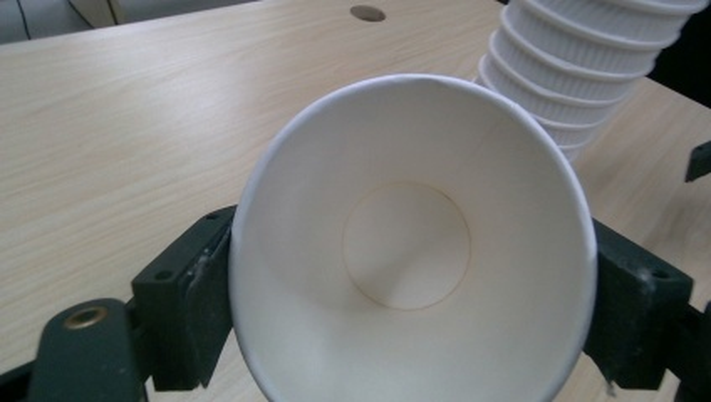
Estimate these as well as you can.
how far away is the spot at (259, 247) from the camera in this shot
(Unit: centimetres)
Around 8.5 centimetres.
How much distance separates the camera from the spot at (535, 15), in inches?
Around 6.5 inches.
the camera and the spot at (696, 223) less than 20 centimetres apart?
No.
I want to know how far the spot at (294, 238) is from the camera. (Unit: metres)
Around 0.095 metres.
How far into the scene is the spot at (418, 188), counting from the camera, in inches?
Around 4.3 inches.
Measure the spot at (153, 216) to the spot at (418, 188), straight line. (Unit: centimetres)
Around 20.0 centimetres.
